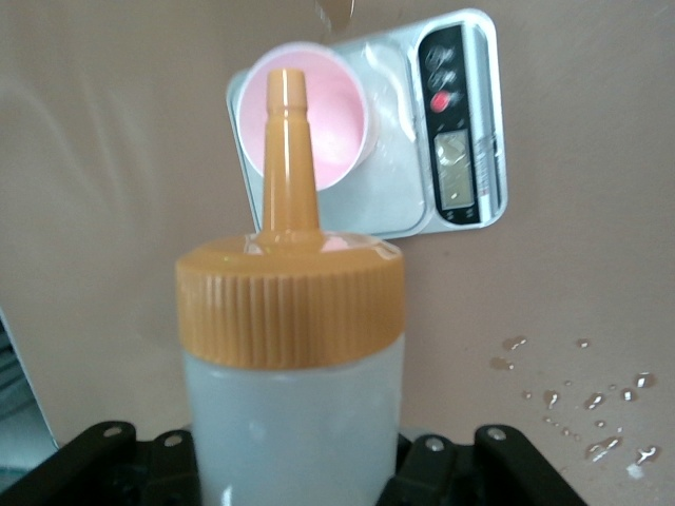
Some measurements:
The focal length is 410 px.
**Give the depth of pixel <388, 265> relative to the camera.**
I'd say 11.5 inches.

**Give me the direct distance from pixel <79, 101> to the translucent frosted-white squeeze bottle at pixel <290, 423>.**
I'd say 17.6 inches.

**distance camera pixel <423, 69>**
It's about 11.2 inches away.

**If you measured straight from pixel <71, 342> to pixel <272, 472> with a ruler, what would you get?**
roughly 21.3 inches

